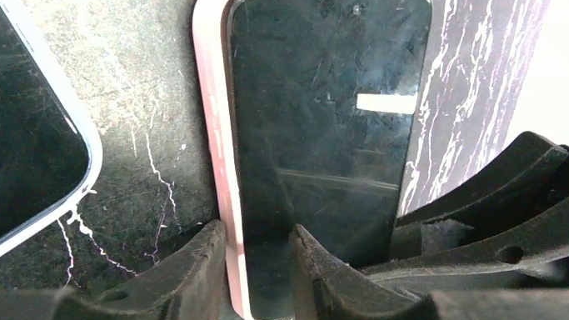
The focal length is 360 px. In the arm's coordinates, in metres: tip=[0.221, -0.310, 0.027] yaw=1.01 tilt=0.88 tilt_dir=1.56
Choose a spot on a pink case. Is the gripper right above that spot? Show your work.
Pink case: at (212, 150)
Going straight down, the gripper lands at: (255, 229)
Error right in the image ~ -0.012 m
Error up in the image ~ 0.036 m
Image right, in the arm's axes = (cos(yaw), sin(yaw)) = (cos(1.01), sin(1.01)) = (0.532, 0.847)
Image up, in the arm's axes = (-sin(yaw), cos(yaw)) = (-0.847, 0.532)
Move = error right * image right + error up * image up = -0.012 * (0.532, 0.847) + 0.036 * (-0.847, 0.532) = (-0.037, 0.009) m
New position = tip + move = (0.221, -0.310) + (-0.037, 0.009) = (0.184, -0.301) m
Length of the move = sqrt((-0.037)**2 + 0.009**2) = 0.038 m
Lined up (within 0.02 m)? 0.038 >= 0.02, so no
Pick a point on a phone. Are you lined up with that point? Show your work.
Phone: at (322, 133)
Going straight down, the gripper lands at: (255, 229)
Error right in the image ~ 0.021 m
Error up in the image ~ 0.040 m
Image right, in the arm's axes = (cos(yaw), sin(yaw)) = (cos(1.01), sin(1.01)) = (0.532, 0.847)
Image up, in the arm's axes = (-sin(yaw), cos(yaw)) = (-0.847, 0.532)
Move = error right * image right + error up * image up = 0.021 * (0.532, 0.847) + 0.040 * (-0.847, 0.532) = (-0.023, 0.039) m
New position = tip + move = (0.221, -0.310) + (-0.023, 0.039) = (0.198, -0.271) m
Length of the move = sqrt((-0.023)**2 + 0.039**2) = 0.045 m
Lined up (within 0.02 m)? 0.045 >= 0.02, so no
